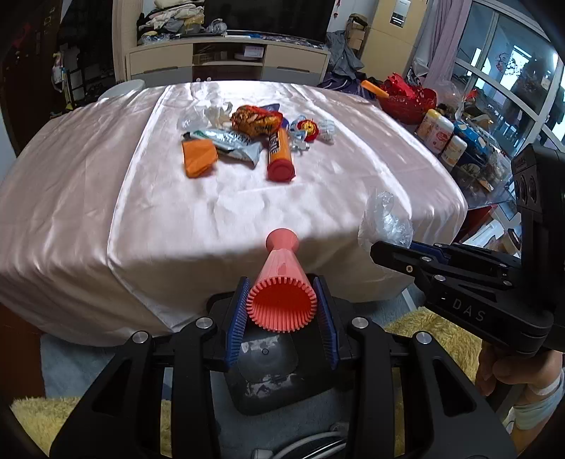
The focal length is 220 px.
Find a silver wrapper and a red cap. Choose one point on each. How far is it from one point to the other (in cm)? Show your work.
Silver wrapper: pixel (229, 141), depth ≈ 27.1 cm
Red cap: pixel (281, 172), depth ≈ 24.7 cm
Offset in the image plane ≈ 8.8 cm
Depth offset = 27.1 − 24.7 = 2.4 cm
Distance = √(offset in the image plane² + depth offset²) = √(8.8² + 2.4²) = 9.1 cm
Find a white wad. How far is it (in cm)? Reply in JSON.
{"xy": [326, 130], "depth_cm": 32.7}
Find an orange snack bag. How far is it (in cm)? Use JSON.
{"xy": [256, 120], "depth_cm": 26.4}
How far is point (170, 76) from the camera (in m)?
1.09
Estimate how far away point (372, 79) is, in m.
1.40
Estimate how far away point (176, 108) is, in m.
0.34
